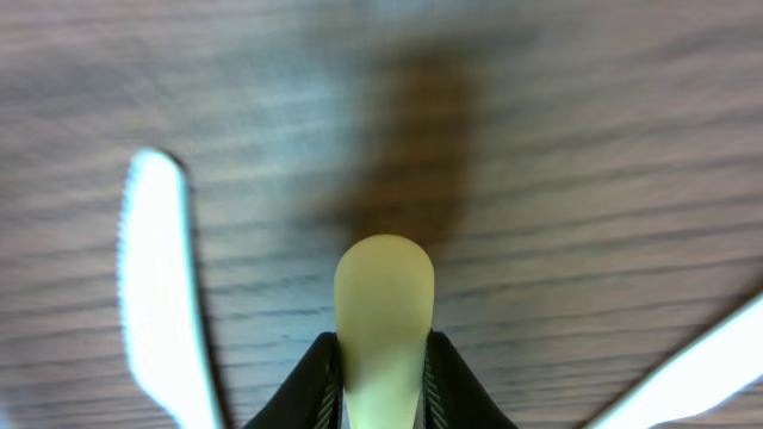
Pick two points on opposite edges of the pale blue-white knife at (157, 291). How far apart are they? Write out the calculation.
Actual size ≈ 2.4 cm
Edges: (119, 298), (196, 286)
Size in pixels = √((196 - 119)² + (298 - 286)²) = 78 px
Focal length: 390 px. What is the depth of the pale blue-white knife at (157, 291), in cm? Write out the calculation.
Distance from the camera = focal length · actual size / size in pixels = 390 · 2.4 / 78 = 12.0 cm
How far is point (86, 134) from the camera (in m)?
0.098
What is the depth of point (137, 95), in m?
0.094
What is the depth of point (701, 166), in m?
0.100
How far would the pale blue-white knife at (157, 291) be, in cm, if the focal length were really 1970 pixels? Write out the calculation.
Distance from the camera = focal length · actual size / size in pixels = 1970 · 2.4 / 78 = 60.6 cm
